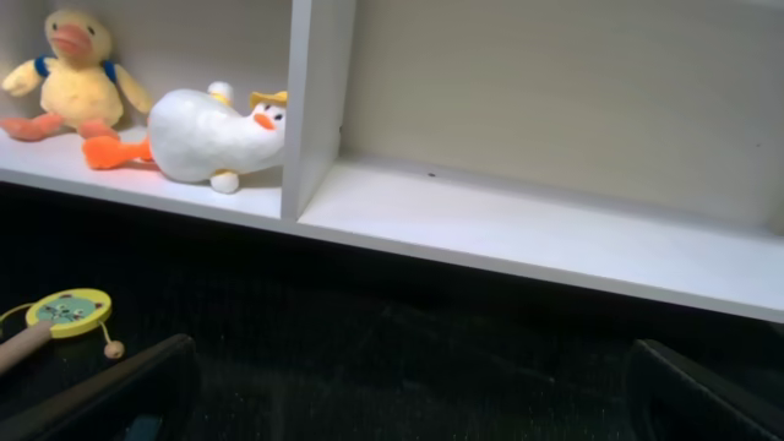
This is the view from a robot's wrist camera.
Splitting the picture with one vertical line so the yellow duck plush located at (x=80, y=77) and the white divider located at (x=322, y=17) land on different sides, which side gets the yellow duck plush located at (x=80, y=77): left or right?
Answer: left
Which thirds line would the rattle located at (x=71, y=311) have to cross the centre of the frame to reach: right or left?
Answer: right
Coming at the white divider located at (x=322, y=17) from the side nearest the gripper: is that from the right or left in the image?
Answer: right
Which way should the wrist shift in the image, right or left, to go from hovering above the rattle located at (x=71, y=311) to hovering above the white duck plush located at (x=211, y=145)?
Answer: right
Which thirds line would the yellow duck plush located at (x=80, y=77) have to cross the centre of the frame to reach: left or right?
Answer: right
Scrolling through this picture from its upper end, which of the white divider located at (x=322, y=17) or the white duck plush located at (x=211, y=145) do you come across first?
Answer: the white divider
